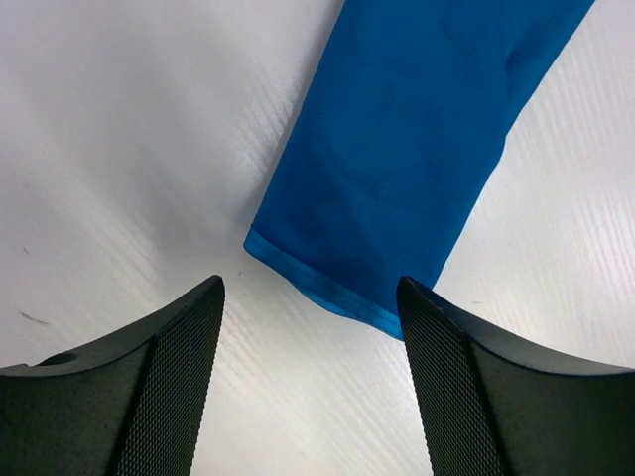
Would you say the spot at pixel (x=125, y=154) sits under 0.3 meters away from the camera? (yes/no) Yes.
Report the point-to-point distance between the spot at pixel (x=290, y=155) and the spot at pixel (x=46, y=81). About 0.088 meters.
What's the depth of the spot at pixel (x=279, y=268) in this frame? About 0.163 meters.
Depth estimate for the spot at pixel (x=290, y=155), please. About 0.154 meters.
What's farther from the viewpoint: the spot at pixel (x=217, y=400) or the spot at pixel (x=46, y=81)? The spot at pixel (x=217, y=400).
As seen in the photo, which lies farther from the camera: the spot at pixel (x=552, y=398) or the spot at pixel (x=376, y=178)? The spot at pixel (x=376, y=178).
